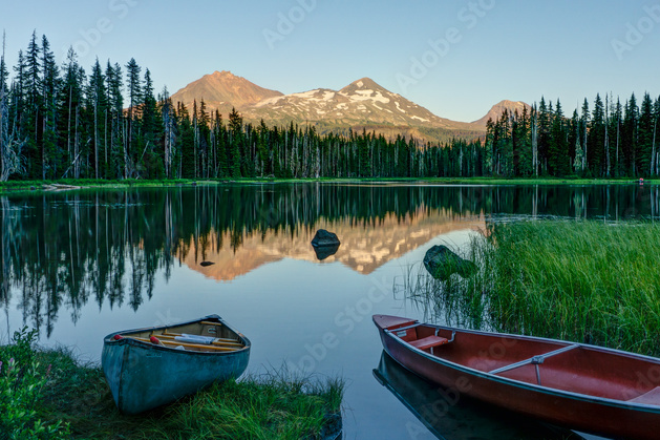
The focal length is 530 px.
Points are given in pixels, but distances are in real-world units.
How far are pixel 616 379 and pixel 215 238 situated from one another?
24.1m

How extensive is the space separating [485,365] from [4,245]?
22.3 metres

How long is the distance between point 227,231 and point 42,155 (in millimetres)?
55248

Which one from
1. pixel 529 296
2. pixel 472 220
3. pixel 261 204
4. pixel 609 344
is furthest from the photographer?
pixel 261 204

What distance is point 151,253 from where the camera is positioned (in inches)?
968

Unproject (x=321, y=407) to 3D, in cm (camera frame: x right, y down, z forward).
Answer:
(-9, 278, 806)

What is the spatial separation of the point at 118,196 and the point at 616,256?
56927mm

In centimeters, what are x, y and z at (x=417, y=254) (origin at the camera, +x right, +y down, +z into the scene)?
(414, 161, 2468)

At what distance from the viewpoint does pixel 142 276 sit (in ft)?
65.0

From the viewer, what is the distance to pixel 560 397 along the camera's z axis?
6.84 metres

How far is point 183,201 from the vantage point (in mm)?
57736

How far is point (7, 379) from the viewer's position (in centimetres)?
502

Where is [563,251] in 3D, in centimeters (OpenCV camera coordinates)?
(695, 94, 1517)

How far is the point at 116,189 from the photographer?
78.7 meters

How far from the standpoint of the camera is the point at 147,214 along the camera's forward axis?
4064cm

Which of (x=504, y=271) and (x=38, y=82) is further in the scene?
(x=38, y=82)

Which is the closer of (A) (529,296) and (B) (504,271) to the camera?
(A) (529,296)

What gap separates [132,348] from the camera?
23.1 ft

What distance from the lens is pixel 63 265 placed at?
2093 centimetres

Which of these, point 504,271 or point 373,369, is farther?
point 504,271

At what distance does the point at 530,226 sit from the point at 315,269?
9.49 meters

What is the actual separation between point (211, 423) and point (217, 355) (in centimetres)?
105

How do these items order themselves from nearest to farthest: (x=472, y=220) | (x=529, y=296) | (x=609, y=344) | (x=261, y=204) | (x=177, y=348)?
(x=177, y=348), (x=609, y=344), (x=529, y=296), (x=472, y=220), (x=261, y=204)
